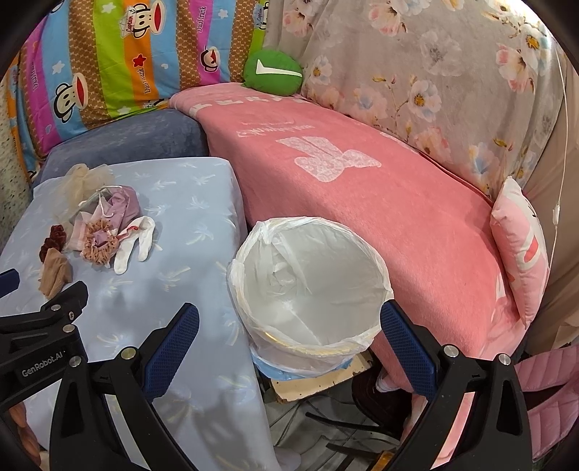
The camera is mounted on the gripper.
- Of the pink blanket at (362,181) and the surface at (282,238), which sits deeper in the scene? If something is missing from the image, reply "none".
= pink blanket at (362,181)
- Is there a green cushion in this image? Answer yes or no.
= Yes.
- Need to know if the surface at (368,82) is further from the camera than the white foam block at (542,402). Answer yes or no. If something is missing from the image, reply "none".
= none
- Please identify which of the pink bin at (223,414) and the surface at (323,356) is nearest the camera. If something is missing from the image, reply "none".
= none
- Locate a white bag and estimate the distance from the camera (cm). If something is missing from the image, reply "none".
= (311,286), 50.9 cm
